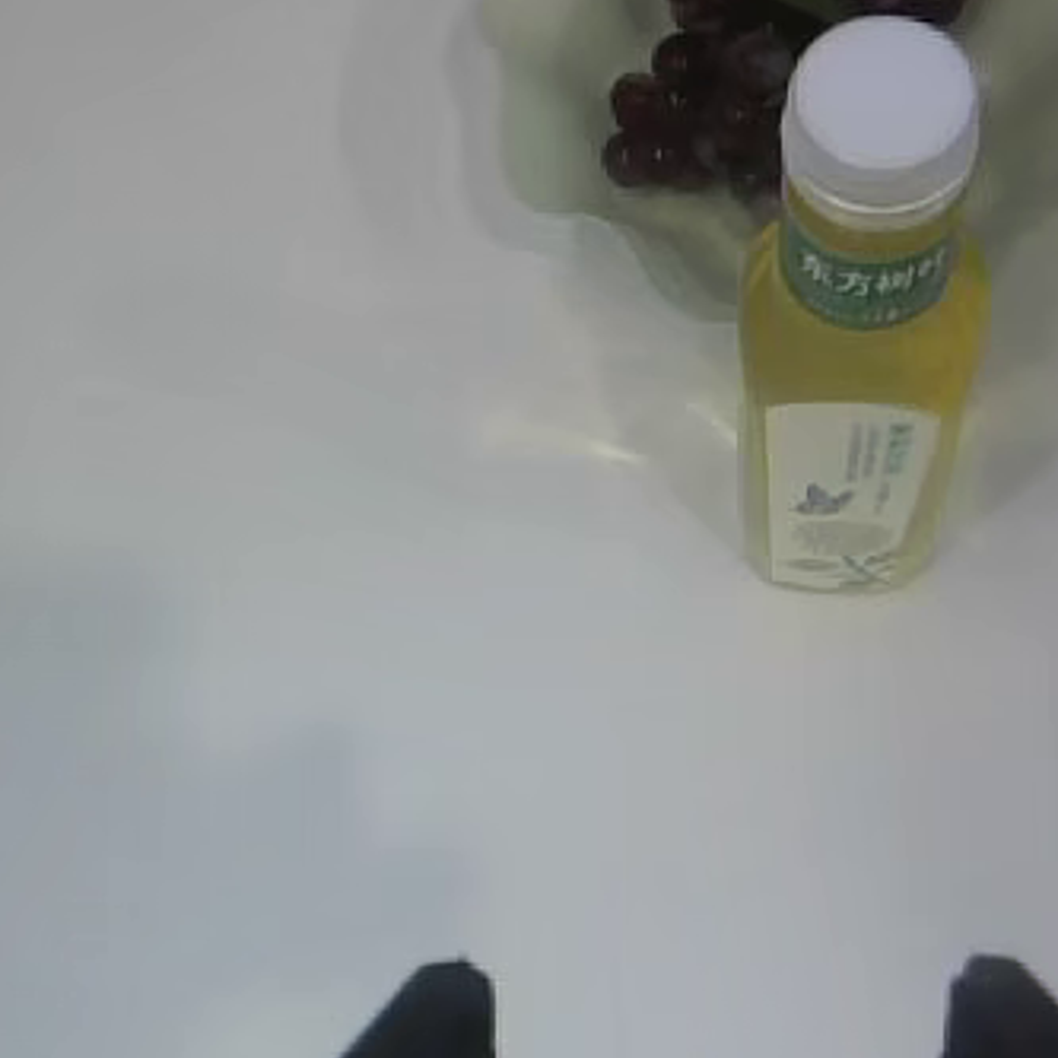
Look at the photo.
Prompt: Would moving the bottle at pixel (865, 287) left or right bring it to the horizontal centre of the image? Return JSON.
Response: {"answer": "left"}

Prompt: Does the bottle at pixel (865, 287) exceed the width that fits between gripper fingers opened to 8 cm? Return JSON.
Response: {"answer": false}

